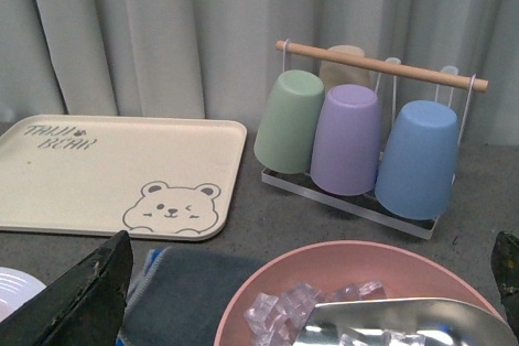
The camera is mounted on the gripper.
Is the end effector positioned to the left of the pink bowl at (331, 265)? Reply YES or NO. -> YES
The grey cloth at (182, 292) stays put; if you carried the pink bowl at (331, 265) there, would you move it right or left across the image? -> Left
